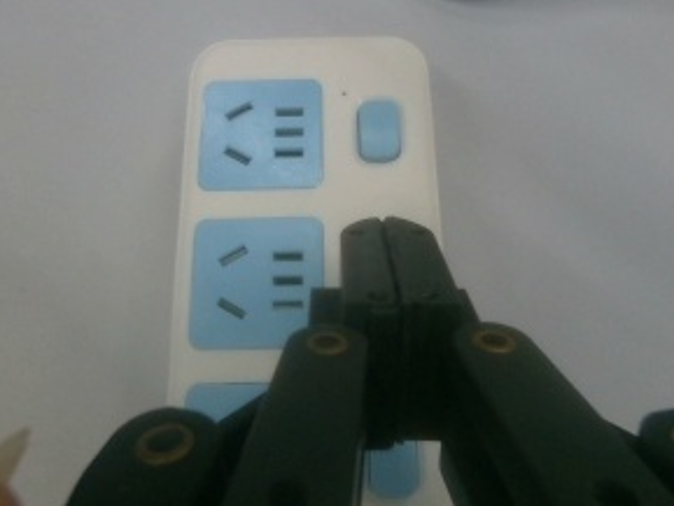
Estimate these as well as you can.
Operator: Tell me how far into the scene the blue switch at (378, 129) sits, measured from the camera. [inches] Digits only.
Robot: 6
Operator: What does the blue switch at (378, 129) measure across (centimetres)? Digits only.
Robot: 1
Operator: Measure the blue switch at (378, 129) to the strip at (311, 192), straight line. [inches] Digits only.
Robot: 1
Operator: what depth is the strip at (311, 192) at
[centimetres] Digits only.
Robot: 14
